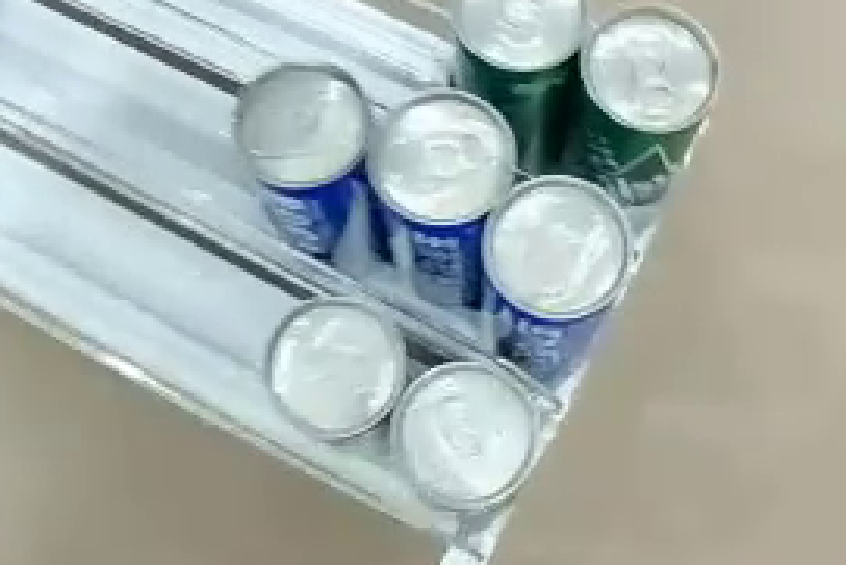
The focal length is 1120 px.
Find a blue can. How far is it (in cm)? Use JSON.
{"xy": [557, 245], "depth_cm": 38.2}
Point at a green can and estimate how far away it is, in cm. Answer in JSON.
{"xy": [513, 4], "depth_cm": 40.4}
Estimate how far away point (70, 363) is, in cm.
54.2
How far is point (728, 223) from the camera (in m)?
0.52
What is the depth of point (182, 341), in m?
0.53
